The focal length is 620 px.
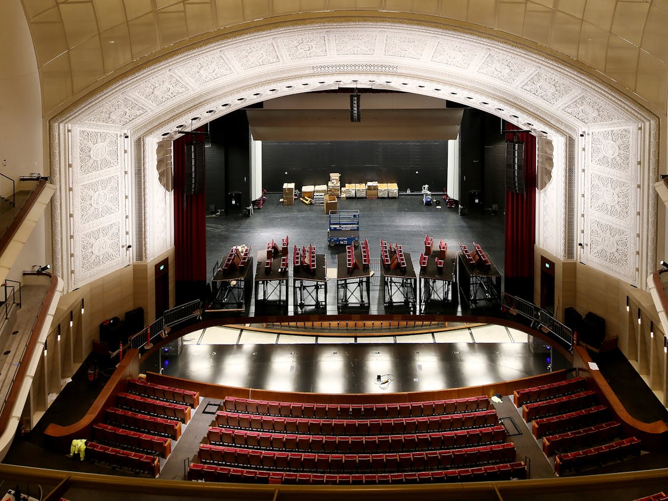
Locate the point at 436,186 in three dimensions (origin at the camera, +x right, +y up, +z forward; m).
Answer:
(5.76, 3.59, 34.87)

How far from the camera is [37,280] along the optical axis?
14.2 metres

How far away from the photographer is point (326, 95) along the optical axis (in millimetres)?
24372

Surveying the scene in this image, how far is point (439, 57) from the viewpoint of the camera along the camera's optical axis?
16.1 metres

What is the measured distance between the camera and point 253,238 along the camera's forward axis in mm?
25294

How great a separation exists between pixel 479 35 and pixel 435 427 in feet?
30.8

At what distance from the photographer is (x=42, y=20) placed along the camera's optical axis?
1387cm

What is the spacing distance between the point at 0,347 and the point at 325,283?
9323 millimetres

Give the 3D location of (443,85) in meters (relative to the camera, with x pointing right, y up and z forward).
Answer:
(3.08, 4.65, 17.43)

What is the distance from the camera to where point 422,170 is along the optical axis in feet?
114

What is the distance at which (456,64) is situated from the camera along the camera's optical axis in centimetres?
1631

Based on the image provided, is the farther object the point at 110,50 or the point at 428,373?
the point at 428,373

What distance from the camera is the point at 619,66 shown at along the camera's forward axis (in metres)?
14.1

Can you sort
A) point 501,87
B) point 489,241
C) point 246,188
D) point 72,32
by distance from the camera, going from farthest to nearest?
point 246,188 > point 489,241 > point 501,87 > point 72,32

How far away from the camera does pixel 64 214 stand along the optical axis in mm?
15419

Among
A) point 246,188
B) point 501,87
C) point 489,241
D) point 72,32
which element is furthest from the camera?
point 246,188

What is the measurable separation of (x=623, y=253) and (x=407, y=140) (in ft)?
51.5

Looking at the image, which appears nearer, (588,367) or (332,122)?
(588,367)

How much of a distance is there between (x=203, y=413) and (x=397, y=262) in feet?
23.4

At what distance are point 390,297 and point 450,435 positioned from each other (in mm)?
5559

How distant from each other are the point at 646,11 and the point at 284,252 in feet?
40.4

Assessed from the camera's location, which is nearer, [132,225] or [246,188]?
[132,225]

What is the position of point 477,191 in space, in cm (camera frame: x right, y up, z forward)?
(689, 284, 2973)
